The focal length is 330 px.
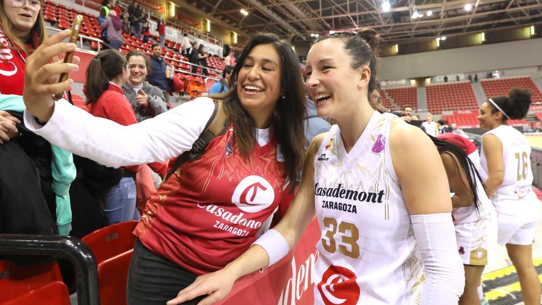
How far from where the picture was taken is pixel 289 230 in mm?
1341

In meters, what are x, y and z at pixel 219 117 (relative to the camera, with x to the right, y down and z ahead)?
(-0.20, -0.13, 1.27)

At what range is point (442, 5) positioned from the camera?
54.5ft

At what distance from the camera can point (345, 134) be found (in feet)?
4.04

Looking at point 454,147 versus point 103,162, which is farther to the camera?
point 454,147

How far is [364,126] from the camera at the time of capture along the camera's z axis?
3.87 ft

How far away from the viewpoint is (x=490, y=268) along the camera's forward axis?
12.2 feet

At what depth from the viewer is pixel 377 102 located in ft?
5.07

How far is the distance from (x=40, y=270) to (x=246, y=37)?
23.7 meters

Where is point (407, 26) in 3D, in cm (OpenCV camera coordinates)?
(925, -854, 2269)

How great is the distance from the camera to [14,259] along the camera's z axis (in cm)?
126

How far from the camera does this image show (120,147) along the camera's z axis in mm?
951

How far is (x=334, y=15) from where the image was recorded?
19.2 meters

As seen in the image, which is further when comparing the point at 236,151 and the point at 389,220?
the point at 236,151

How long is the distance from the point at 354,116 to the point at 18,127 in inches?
48.4

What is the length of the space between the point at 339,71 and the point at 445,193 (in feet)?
1.69

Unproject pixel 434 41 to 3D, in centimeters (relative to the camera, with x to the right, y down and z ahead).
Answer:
(1310, -885, 2669)

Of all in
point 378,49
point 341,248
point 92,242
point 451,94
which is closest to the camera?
point 341,248

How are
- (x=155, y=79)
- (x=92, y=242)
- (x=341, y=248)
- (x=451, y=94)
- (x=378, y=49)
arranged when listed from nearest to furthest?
(x=341, y=248) → (x=378, y=49) → (x=92, y=242) → (x=155, y=79) → (x=451, y=94)

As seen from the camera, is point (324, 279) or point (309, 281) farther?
point (309, 281)

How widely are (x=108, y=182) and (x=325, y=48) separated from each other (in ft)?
4.79

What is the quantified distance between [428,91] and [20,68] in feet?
98.4

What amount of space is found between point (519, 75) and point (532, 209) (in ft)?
96.4
